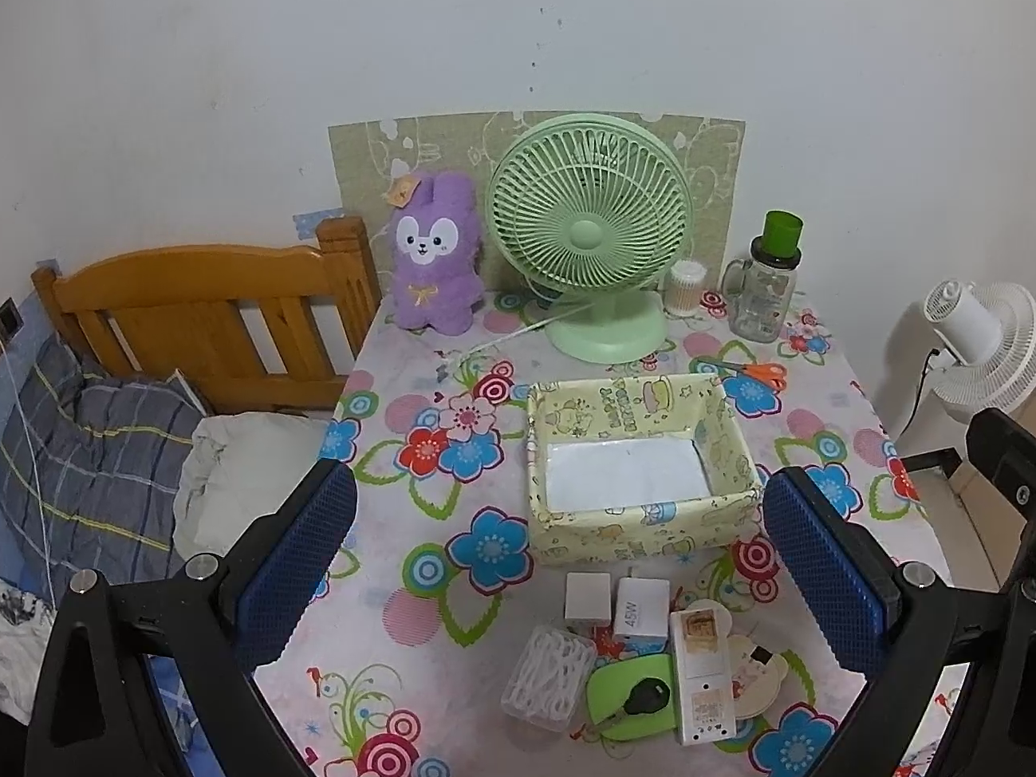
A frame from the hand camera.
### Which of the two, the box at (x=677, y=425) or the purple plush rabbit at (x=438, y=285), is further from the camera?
The purple plush rabbit.

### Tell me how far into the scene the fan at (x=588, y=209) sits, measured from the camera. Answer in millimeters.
About 467 mm.

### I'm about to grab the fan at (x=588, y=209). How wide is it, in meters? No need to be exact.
About 0.21 m.

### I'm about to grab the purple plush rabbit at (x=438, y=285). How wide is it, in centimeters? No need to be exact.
About 12 cm.

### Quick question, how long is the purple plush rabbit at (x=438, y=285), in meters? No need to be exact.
About 0.22 m.

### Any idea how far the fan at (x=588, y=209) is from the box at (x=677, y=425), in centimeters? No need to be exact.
About 25 cm.

